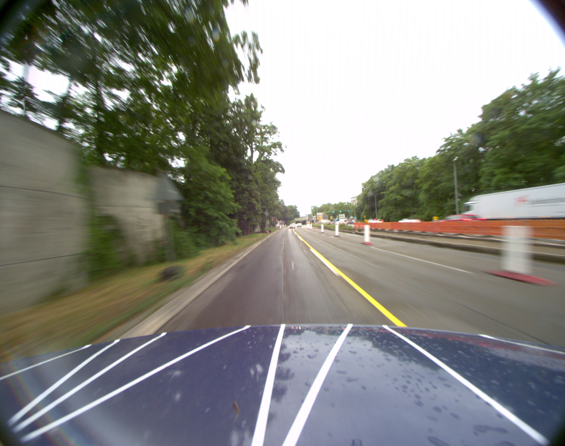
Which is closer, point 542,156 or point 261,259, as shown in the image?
point 261,259

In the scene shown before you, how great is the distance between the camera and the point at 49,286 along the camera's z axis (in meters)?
4.43

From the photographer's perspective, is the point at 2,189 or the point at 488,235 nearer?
the point at 2,189

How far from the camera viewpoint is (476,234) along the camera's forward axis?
1392 cm

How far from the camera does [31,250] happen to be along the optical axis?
13.7 feet

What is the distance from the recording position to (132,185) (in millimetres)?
8016

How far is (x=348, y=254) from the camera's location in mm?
10057

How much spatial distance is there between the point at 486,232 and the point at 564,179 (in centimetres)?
1382

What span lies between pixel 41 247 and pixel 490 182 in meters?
37.0

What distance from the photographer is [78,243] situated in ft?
17.3

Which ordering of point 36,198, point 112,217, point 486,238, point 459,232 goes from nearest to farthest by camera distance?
1. point 36,198
2. point 112,217
3. point 486,238
4. point 459,232

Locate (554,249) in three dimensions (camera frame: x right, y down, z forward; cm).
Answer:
(1212, 107, 887)

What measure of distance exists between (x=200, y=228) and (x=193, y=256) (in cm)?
506

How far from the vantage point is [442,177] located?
35656 mm

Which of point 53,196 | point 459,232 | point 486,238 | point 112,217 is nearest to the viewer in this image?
point 53,196

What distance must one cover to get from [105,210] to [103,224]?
0.50 metres

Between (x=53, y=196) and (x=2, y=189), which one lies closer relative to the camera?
(x=2, y=189)

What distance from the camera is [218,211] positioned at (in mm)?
14614

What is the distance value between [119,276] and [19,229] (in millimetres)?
3528

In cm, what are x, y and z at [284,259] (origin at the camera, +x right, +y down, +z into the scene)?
(3, 156, 900)

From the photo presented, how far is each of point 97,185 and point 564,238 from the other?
65.7ft

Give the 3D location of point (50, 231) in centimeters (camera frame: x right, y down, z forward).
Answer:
(-532, 15, 453)

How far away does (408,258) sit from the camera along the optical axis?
824 cm
